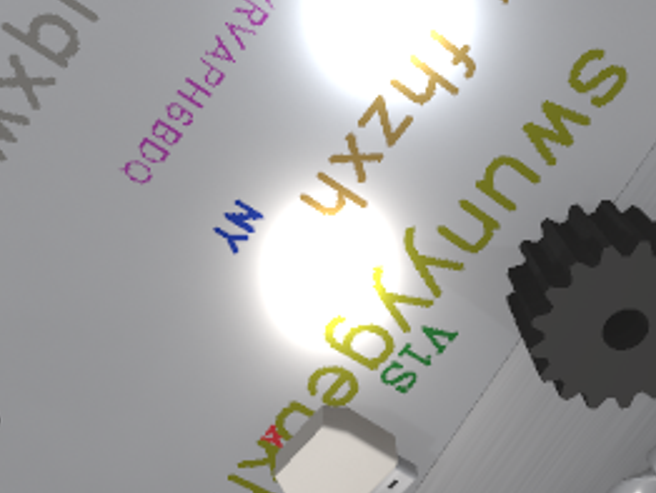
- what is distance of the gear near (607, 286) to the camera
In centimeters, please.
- About 14.6 centimeters.
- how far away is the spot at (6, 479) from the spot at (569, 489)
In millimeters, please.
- About 153 millimeters.
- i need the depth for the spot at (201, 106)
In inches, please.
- About 5.9 inches.
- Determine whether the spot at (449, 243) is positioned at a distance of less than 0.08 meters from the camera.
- No.
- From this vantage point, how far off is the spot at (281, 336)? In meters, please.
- About 0.178 meters.
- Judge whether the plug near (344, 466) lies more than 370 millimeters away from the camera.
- No.
